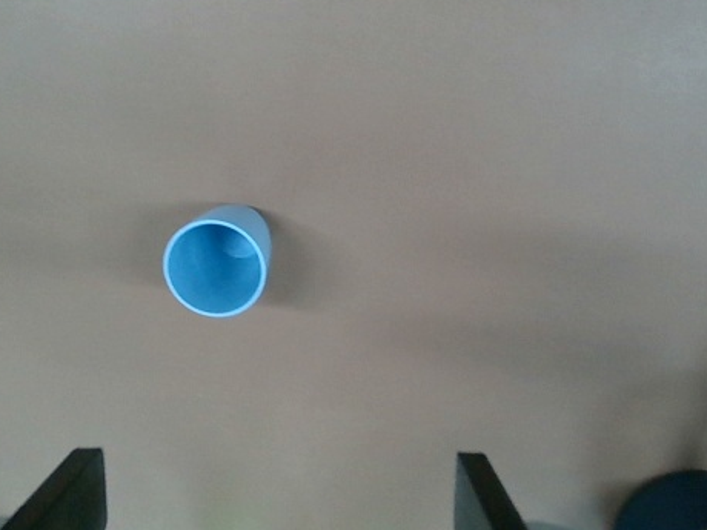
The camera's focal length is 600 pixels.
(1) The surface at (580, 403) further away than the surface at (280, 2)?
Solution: Yes.
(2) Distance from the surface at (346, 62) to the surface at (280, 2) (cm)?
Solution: 7.3
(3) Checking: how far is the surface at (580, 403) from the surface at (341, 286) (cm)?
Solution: 26.9
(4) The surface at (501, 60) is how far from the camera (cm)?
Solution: 50.1
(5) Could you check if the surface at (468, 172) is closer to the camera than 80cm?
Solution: Yes.
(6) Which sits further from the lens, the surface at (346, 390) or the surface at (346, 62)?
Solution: surface at (346, 390)
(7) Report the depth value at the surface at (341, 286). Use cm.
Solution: 56.6
